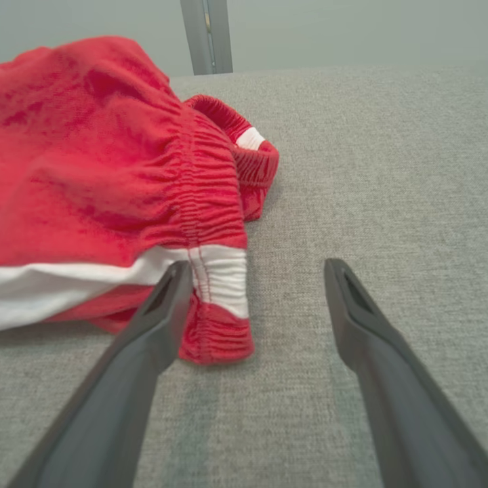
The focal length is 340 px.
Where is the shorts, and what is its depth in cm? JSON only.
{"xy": [35, 176], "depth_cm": 11.0}
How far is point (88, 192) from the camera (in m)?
0.105
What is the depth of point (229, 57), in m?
0.605
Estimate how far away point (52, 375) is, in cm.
12.2
